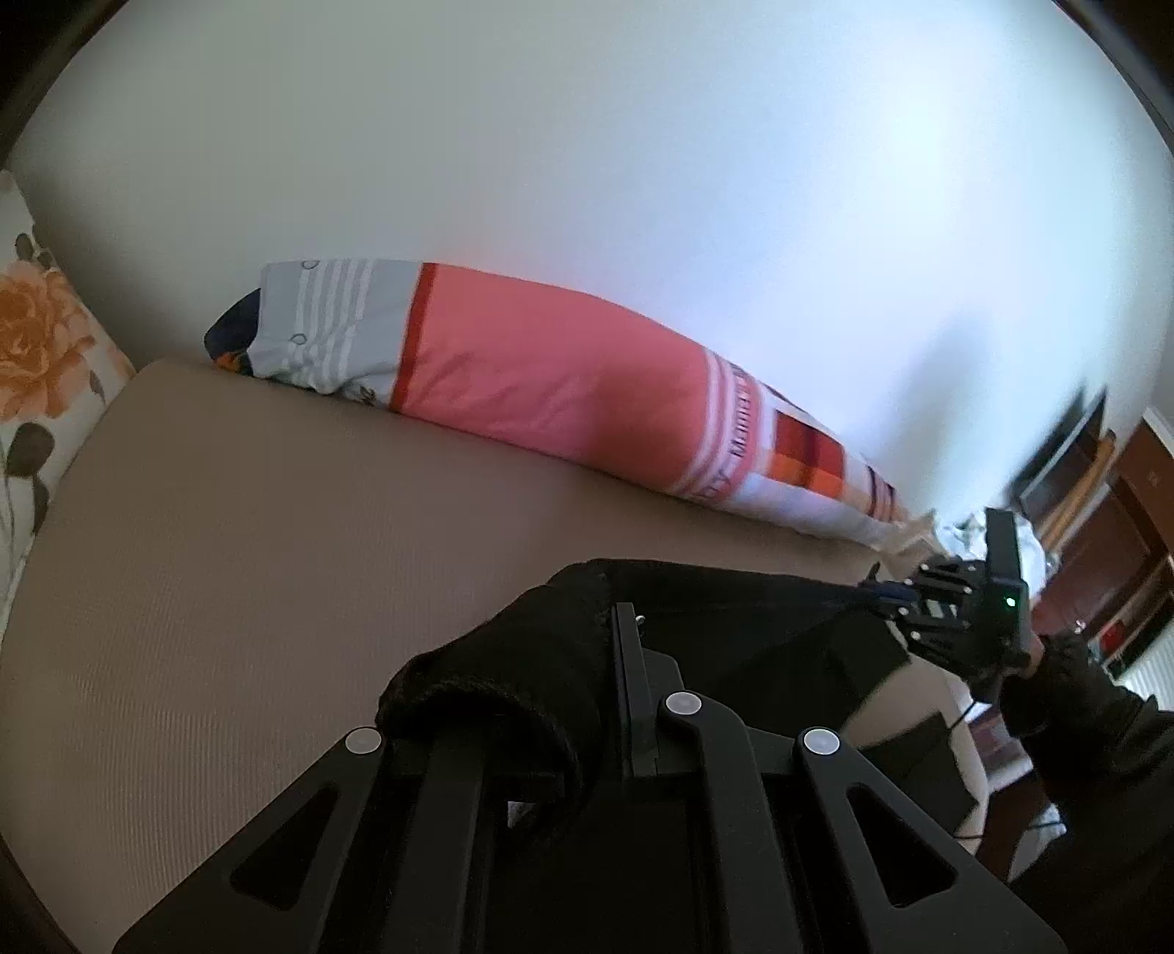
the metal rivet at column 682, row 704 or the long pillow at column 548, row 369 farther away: the long pillow
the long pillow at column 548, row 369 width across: 16 cm
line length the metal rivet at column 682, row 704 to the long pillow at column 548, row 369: 34 cm
